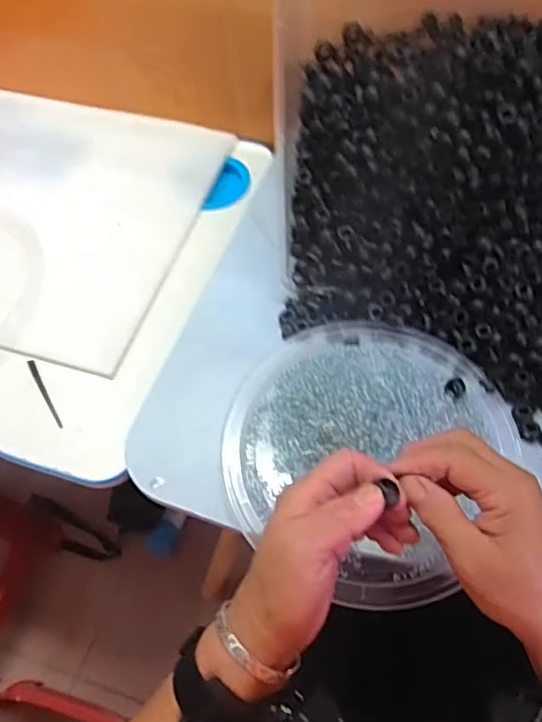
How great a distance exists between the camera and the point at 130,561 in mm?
1161

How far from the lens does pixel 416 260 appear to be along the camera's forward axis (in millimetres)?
529

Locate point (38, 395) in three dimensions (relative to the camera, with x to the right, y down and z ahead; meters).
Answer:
(-0.239, 0.036, 0.613)

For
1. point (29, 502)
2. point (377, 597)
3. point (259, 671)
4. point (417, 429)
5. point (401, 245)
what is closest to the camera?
point (259, 671)

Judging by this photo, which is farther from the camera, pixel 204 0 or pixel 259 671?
pixel 204 0

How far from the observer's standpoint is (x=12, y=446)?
1.918 feet

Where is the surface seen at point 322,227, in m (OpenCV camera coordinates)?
(0.047, -0.120, 0.532)

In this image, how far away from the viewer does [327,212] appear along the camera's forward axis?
20.95 inches

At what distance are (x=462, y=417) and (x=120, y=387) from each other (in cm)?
33.9

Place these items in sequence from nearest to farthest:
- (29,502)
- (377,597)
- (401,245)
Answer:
(377,597) < (401,245) < (29,502)

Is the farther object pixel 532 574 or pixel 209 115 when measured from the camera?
pixel 209 115

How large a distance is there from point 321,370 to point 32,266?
37.8 centimetres

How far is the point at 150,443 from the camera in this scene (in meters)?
0.50

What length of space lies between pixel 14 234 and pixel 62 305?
132mm

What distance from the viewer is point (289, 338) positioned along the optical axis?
54.3cm

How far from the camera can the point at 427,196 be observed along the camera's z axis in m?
0.52

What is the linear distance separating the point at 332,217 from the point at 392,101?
0.11 metres

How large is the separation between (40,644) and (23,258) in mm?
779

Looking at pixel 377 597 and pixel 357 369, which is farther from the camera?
pixel 357 369

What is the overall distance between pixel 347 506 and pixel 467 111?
0.37 meters

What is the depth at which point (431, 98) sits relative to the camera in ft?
1.71

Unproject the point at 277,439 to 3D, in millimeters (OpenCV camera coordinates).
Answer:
(5, 65, 488)

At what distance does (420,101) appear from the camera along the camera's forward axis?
525 millimetres
